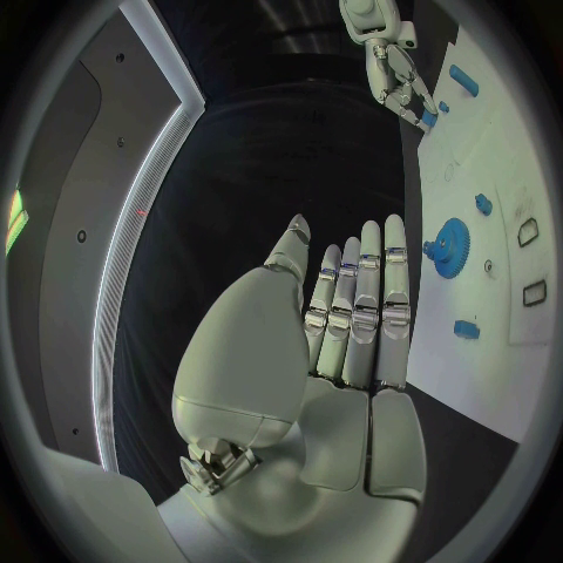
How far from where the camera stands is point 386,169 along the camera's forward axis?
0.52m

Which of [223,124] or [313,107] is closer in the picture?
[313,107]

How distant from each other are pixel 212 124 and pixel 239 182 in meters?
0.67

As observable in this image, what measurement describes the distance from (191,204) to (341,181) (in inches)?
30.18

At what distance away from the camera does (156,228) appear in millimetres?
837

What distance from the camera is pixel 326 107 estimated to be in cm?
65.9

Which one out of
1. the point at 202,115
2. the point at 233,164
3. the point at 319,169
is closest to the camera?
the point at 319,169

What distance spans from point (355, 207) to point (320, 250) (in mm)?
192

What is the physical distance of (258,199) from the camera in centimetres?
64.3

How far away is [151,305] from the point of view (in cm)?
72.3

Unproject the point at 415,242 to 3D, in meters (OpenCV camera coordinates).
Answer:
(0.234, -0.056, 0.226)

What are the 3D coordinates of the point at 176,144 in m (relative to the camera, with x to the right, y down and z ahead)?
(-0.867, -0.882, 0.932)

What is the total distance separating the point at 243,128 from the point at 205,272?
0.73m

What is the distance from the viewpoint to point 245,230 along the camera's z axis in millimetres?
631

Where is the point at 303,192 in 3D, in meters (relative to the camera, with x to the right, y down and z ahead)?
(0.074, -0.281, 0.596)

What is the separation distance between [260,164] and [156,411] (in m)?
1.17

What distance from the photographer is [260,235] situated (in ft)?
1.99

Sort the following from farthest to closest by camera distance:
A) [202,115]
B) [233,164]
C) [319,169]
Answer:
[202,115] > [233,164] > [319,169]

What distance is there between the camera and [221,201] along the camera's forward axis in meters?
0.70

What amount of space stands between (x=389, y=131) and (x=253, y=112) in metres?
0.80

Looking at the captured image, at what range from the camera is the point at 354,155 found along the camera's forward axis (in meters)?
0.57

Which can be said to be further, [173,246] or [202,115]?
[202,115]

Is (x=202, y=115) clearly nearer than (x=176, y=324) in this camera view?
No
